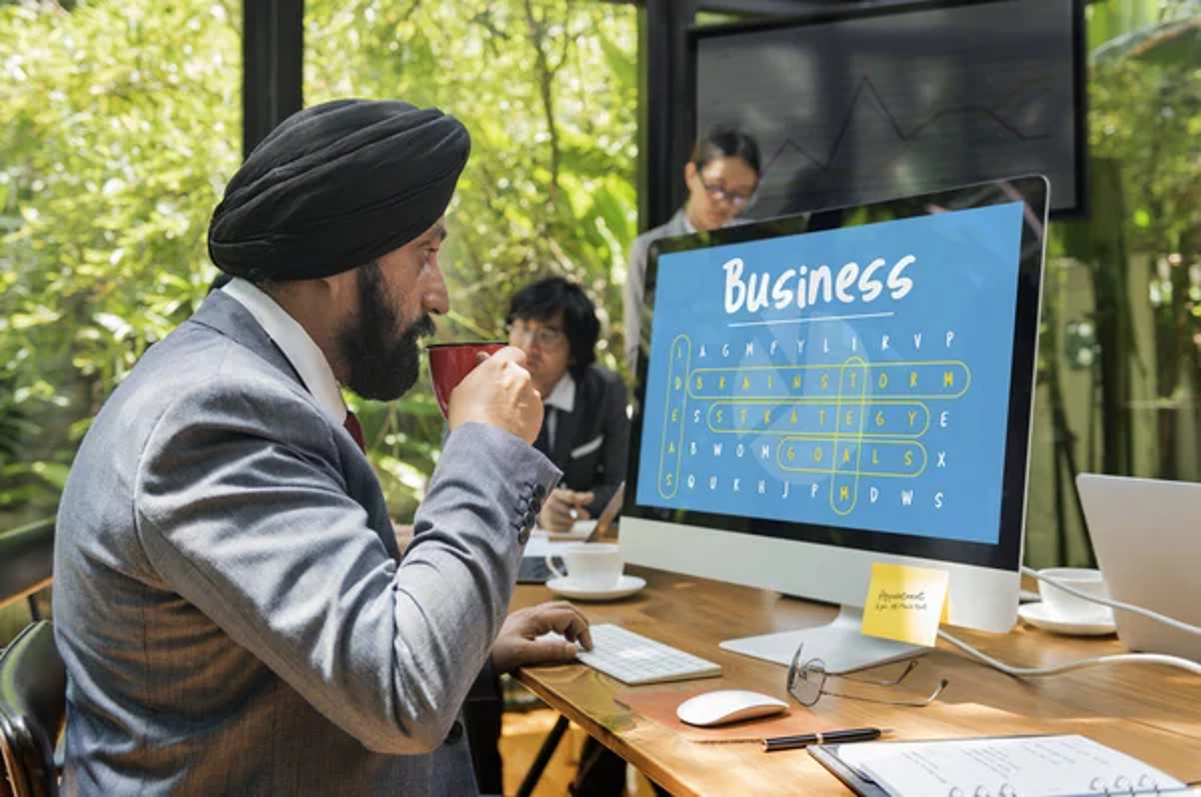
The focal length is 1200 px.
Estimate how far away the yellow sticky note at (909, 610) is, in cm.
125.2
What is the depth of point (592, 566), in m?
1.77
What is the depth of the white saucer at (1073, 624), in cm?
148.9
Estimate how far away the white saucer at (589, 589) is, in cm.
175.5
